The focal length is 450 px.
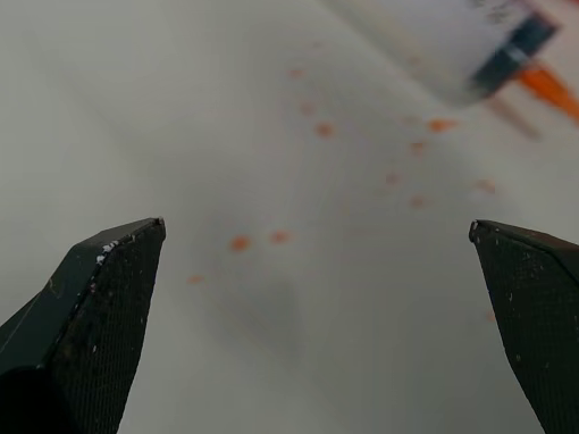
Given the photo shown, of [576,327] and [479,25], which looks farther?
[479,25]

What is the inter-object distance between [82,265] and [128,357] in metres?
0.020

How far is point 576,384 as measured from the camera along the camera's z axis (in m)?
0.070

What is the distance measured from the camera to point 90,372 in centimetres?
6.4

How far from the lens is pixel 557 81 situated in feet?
0.610

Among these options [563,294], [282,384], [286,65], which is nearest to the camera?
[563,294]

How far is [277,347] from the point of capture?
12.2 cm

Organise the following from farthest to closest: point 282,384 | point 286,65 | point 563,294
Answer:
1. point 286,65
2. point 282,384
3. point 563,294

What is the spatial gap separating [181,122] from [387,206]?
2.91 inches

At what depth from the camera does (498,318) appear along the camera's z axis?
0.312ft

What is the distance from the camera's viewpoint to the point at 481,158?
166 mm

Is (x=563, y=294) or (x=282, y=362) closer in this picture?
(x=563, y=294)

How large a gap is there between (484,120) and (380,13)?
60 millimetres

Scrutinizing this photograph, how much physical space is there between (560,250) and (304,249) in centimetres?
7.1

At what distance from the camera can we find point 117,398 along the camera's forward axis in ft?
0.244

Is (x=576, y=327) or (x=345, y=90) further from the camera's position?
(x=345, y=90)

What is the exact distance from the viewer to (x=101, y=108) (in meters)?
0.139

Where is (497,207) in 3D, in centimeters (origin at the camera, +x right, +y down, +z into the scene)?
(7.5, -0.4, 16.2)

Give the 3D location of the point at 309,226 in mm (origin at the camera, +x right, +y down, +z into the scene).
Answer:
(6, 3, 142)

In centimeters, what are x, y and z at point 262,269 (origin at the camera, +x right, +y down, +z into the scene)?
(-0.8, 1.6, 13.2)

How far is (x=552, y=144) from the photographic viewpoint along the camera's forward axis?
0.174m

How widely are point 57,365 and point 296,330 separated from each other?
0.257 feet

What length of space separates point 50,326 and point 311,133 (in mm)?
113
